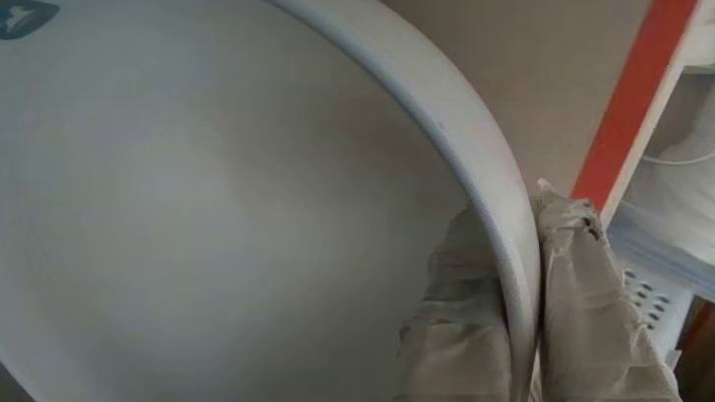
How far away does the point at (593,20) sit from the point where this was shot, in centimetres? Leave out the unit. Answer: 13.4
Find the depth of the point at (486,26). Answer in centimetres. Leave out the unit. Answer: 15.0
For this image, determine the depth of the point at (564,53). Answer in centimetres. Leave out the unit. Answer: 14.1
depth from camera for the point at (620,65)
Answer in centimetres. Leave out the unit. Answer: 13.4
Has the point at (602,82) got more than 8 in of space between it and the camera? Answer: nope
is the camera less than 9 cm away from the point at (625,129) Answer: nope
